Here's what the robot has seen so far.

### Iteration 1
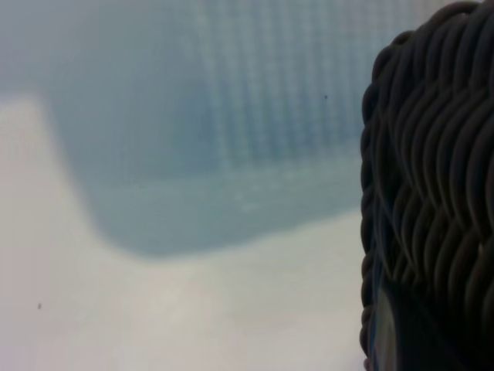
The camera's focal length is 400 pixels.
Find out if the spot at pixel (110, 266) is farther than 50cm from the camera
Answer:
No.
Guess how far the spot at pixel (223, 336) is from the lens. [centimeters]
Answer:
26.0cm.
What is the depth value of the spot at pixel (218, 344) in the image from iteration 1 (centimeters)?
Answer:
26.0cm.
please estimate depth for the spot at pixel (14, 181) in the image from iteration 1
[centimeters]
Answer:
18.8cm.

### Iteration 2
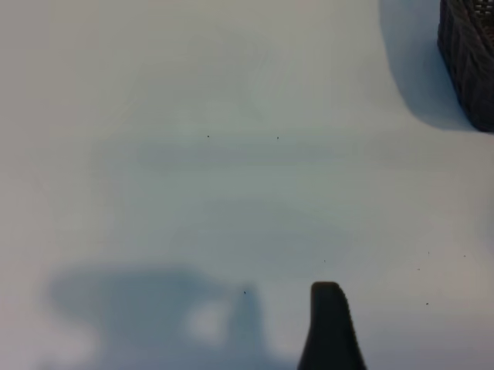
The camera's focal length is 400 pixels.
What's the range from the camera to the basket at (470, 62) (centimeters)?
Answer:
34.6cm.
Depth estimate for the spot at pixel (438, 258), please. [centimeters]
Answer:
31.1cm.
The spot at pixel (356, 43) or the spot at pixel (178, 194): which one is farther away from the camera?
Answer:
The spot at pixel (356, 43).
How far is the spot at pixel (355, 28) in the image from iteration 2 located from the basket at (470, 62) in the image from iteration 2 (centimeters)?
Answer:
13.5cm.

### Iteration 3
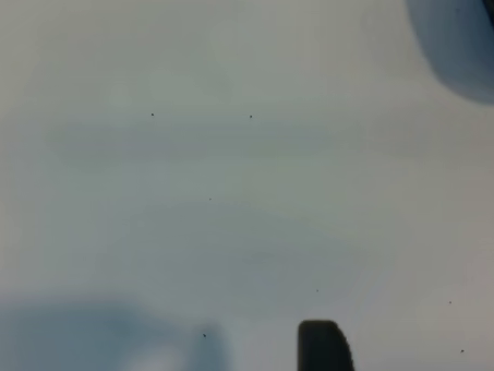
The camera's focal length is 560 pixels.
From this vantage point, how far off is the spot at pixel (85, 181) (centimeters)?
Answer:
33.2cm.
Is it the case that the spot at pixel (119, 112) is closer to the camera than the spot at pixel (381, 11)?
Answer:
Yes.

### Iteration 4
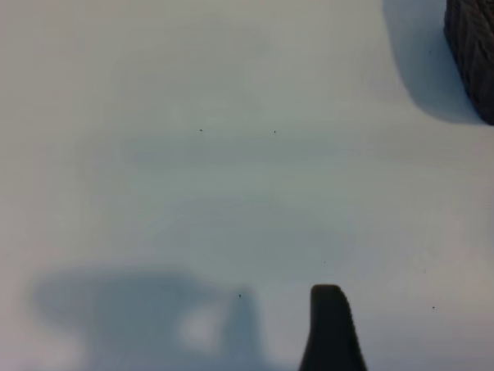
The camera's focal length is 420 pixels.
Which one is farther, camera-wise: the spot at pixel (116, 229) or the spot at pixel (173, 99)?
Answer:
The spot at pixel (173, 99).
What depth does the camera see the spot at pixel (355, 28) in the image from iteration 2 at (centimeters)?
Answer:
43.8cm.
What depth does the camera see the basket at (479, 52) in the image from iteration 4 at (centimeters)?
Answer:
34.2cm.
